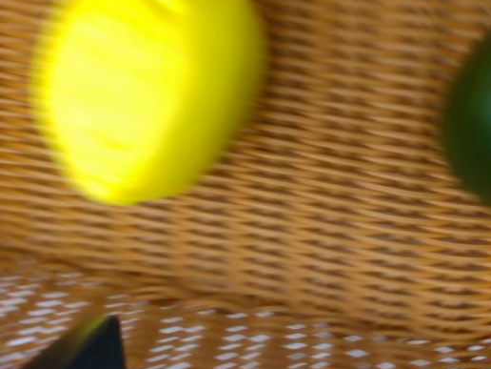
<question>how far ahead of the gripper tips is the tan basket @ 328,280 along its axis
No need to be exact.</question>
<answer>About 10 cm.</answer>
